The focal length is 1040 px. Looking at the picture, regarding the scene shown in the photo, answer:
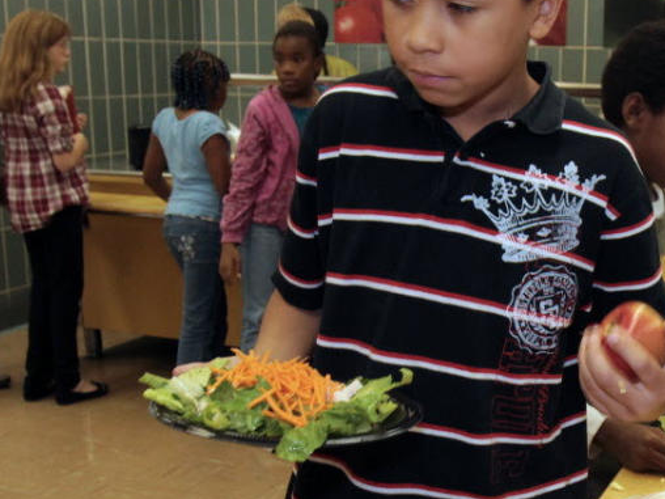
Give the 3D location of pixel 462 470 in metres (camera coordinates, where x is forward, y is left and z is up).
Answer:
(1.45, -0.18, -0.31)

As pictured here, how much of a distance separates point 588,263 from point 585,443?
0.30m

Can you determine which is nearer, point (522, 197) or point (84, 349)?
point (522, 197)

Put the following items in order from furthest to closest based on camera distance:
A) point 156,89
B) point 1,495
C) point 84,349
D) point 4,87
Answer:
point 156,89 → point 84,349 → point 4,87 → point 1,495

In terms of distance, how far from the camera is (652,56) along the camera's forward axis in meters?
2.39

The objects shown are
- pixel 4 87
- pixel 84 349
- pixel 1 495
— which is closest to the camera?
pixel 1 495

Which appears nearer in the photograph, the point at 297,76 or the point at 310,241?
the point at 310,241

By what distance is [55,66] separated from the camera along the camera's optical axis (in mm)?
5285

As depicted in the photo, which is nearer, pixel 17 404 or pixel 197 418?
pixel 197 418

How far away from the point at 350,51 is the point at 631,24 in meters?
2.25

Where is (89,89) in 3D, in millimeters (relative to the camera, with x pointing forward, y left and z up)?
(7595, 1690, 1115)

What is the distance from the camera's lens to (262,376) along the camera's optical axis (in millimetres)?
1462

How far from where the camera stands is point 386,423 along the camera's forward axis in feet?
4.30

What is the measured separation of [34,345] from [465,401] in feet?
14.7

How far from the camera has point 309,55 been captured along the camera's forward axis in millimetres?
4712

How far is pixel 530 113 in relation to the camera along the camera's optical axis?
4.79 feet

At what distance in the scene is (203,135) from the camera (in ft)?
16.7

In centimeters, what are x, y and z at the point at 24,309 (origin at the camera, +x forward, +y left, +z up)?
(714, 203, -40)

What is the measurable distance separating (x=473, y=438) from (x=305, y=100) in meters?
3.49

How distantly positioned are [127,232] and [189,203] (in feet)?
3.13

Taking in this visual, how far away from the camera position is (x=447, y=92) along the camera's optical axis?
1.36 m

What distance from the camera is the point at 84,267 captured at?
6174 millimetres

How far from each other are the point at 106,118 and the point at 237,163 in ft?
10.7
